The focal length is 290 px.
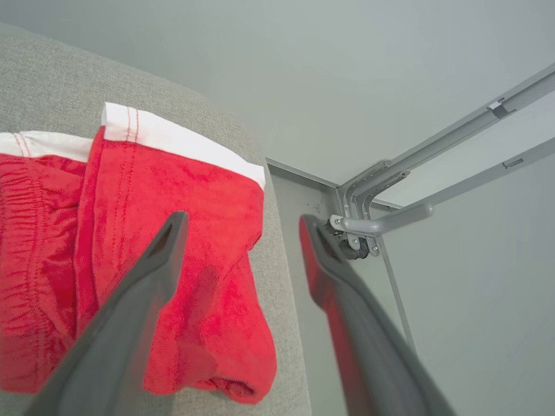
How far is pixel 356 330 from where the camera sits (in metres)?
0.066

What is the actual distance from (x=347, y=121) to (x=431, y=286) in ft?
1.677

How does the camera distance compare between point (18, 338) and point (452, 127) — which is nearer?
point (18, 338)

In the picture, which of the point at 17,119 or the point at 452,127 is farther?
the point at 452,127

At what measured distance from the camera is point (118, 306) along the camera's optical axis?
6.5 cm

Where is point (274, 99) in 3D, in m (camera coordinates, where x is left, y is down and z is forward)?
(0.007, -0.234, 0.604)

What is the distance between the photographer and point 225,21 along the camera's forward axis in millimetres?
445

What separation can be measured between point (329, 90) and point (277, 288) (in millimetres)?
492

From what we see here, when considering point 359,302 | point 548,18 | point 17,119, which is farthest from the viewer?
point 548,18

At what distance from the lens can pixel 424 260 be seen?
845 mm

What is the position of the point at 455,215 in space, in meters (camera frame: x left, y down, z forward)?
(-0.478, 0.021, 0.810)

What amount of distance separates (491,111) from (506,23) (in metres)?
0.227

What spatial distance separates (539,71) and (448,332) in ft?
2.102

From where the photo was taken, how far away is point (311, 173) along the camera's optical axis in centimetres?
87.4

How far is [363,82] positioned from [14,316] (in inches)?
25.89

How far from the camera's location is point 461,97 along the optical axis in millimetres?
689

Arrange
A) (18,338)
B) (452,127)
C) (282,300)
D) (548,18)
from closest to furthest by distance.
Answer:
(18,338)
(282,300)
(548,18)
(452,127)

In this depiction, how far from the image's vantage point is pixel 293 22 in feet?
1.540

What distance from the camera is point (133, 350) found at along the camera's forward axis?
0.060m

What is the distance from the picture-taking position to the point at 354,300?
72 millimetres

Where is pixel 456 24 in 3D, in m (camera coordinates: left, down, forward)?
(-0.320, -0.329, 0.523)

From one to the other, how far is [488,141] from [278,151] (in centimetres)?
51.7

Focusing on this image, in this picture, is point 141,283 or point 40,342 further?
point 40,342
